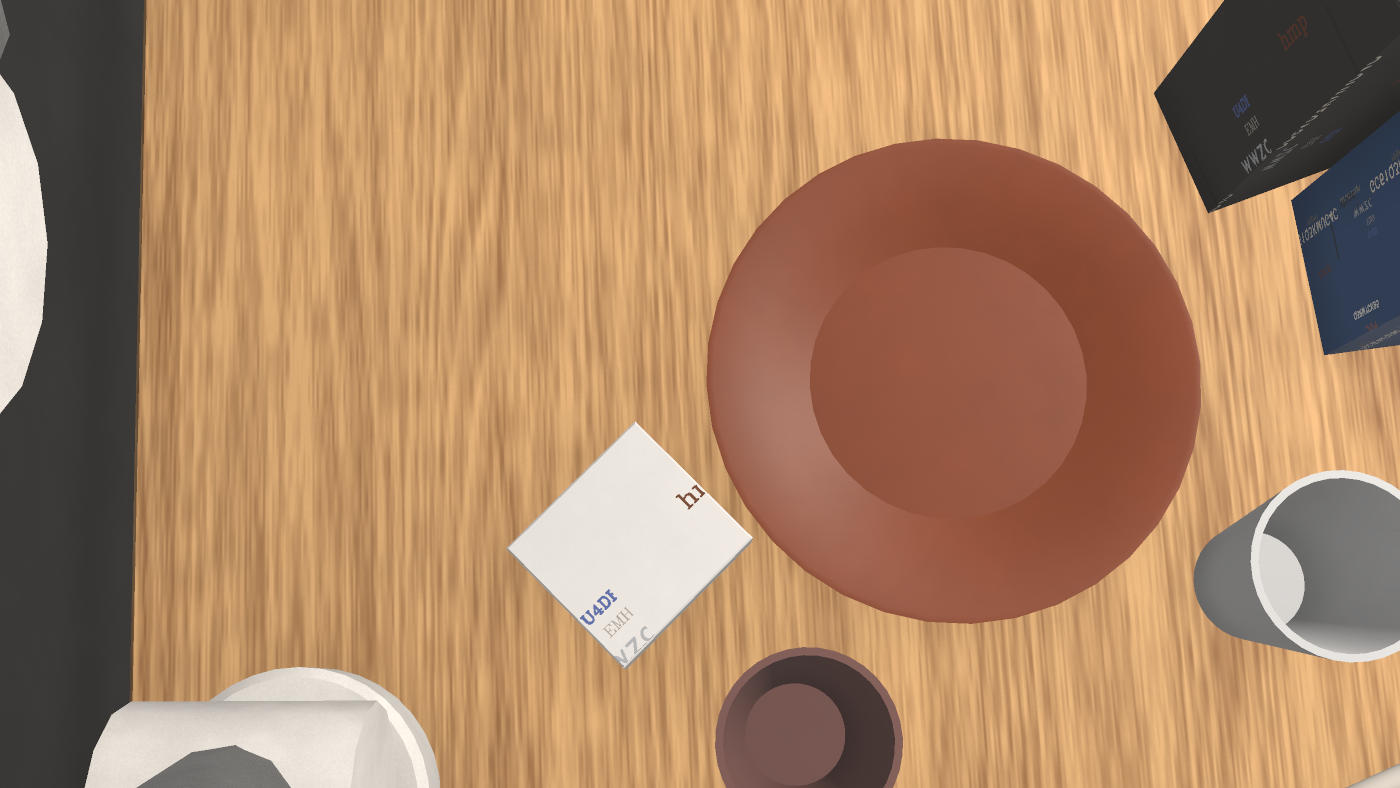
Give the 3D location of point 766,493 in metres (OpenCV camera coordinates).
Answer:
(0.029, 0.043, 0.675)

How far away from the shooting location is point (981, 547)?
678 millimetres

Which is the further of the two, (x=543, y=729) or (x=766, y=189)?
(x=766, y=189)

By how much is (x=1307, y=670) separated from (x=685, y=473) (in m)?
0.284

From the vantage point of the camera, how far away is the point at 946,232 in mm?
707

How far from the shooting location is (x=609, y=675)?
67.7cm

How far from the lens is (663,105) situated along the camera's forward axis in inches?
28.54

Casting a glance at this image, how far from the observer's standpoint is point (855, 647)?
0.679 meters

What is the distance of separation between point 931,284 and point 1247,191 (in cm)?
14.6

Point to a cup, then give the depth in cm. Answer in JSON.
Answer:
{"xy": [808, 725], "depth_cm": 66.9}

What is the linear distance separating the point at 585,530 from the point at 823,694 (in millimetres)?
125

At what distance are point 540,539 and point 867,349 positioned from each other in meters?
0.169

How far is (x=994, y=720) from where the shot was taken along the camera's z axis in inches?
26.50

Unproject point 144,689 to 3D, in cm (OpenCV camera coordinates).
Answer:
(-24.2, 12.9, 67.7)

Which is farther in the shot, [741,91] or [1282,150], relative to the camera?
[741,91]

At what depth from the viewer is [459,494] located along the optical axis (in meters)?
0.692

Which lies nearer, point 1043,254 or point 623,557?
point 623,557

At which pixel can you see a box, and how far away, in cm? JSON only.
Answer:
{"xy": [630, 545], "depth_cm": 66.1}

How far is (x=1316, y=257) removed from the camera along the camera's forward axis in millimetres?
695
